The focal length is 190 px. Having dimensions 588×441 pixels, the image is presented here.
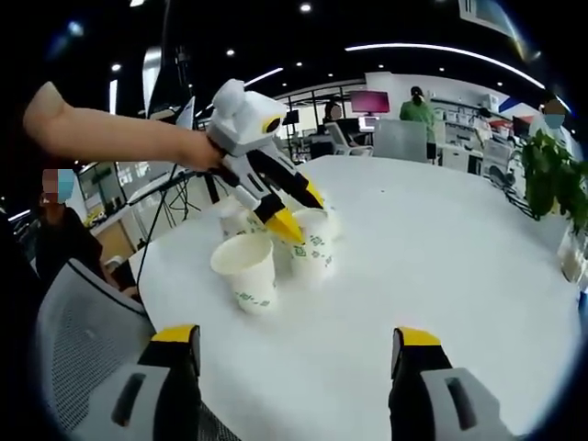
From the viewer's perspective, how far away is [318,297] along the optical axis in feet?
0.795

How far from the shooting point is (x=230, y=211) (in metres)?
0.314

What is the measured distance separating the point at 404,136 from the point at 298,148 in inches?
166.61

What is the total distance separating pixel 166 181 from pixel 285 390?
24.29 inches

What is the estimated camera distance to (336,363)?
0.527ft

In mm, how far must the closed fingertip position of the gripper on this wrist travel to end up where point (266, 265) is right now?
81

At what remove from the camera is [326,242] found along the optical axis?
9.74 inches

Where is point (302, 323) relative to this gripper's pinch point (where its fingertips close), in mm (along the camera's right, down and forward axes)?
(-2, 47, 82)

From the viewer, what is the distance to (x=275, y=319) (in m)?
0.221

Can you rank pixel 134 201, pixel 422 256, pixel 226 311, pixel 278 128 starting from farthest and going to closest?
pixel 134 201, pixel 422 256, pixel 226 311, pixel 278 128

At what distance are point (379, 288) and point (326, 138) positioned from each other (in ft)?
13.979

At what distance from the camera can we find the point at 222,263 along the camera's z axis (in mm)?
208

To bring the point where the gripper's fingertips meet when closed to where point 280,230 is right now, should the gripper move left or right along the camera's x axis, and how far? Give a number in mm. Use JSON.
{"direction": "left", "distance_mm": 28}

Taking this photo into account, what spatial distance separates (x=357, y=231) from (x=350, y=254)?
77 mm

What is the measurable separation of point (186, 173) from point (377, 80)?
198.96 inches

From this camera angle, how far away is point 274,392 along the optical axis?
0.141 meters

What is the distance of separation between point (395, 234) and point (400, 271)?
103 mm

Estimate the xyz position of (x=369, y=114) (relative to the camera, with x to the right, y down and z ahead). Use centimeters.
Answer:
(116.4, -190.6, 241.1)

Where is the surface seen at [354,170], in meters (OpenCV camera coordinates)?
(0.254, -0.285, 0.771)

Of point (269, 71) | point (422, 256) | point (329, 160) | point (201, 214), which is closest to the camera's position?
point (422, 256)

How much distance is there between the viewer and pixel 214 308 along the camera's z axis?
0.246 m

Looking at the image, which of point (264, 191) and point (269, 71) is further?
point (269, 71)

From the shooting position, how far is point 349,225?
0.384 metres

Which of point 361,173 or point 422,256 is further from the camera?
point 361,173

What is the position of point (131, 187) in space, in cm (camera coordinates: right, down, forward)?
(-446.1, -133.5, 376.2)

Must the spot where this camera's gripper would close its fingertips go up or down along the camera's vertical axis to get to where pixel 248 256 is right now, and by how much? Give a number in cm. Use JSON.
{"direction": "up", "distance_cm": 3.0}

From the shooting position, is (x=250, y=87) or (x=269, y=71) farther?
(x=250, y=87)
